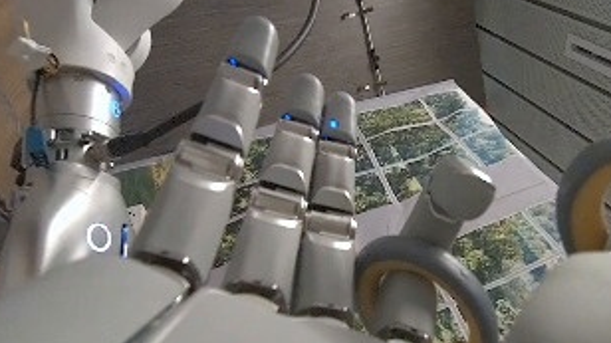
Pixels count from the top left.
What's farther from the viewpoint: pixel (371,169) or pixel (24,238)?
pixel (371,169)
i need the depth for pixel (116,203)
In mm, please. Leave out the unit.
384
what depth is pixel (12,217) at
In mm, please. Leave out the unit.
343
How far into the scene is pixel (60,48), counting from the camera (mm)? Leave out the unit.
393
